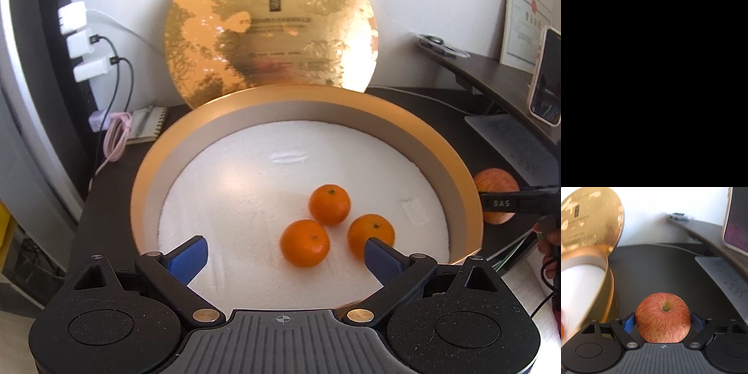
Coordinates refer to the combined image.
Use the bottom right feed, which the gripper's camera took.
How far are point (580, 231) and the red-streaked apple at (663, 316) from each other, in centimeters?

Best guess: 38.3 cm.

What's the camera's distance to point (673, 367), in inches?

About 1.4 in.

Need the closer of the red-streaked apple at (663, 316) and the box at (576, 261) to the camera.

Going with the red-streaked apple.

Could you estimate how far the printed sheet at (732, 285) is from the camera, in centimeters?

It's about 25.9 cm away.

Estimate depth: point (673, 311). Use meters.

Maybe 0.108 m.

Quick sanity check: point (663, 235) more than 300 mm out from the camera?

yes

